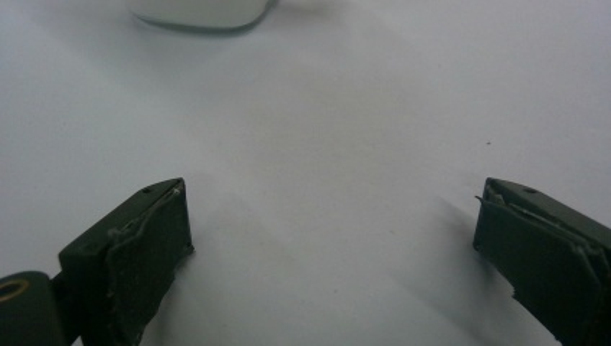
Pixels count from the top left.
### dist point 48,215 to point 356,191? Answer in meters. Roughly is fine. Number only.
0.10

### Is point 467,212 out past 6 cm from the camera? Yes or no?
yes

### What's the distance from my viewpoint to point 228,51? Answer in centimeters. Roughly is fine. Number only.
14

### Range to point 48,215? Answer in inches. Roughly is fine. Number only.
4

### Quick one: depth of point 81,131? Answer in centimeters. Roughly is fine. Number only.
12

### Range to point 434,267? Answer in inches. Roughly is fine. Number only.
4

